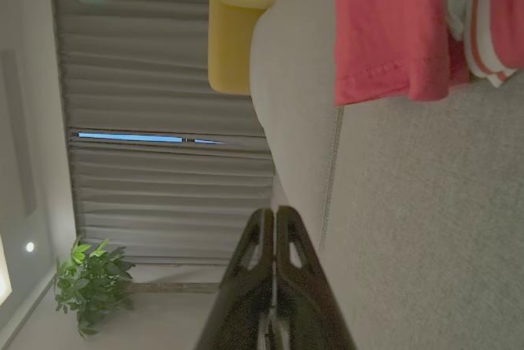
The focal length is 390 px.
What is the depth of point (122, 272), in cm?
350.9
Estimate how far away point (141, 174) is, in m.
3.941
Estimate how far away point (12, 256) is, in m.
3.504
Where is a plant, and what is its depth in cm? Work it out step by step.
Position in the image: (91, 281)
Endpoints: (92, 334), (93, 250)
Apparent size = sqrt((93 - 92)**2 + (334 - 250)**2) = 84 px
Actual size ~ 72.9 cm
Depth = focal length * actual size / apparent size = 390 * 72.9 / 84 = 338.5 cm
